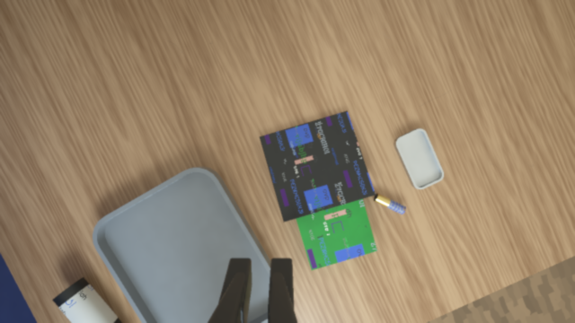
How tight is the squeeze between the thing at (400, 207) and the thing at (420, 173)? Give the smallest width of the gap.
~3 centimetres
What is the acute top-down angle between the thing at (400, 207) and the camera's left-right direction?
~26°
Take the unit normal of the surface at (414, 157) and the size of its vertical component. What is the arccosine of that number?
~0°
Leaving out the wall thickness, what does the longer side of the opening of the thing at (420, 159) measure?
~8 centimetres
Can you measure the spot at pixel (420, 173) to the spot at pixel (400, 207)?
~6 centimetres
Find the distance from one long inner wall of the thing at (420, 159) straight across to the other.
~5 centimetres
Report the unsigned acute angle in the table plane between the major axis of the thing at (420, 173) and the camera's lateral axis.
~65°
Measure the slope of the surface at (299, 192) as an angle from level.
~12°
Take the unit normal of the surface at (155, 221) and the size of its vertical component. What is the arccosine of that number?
~0°
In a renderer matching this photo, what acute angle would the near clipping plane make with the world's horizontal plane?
~3°
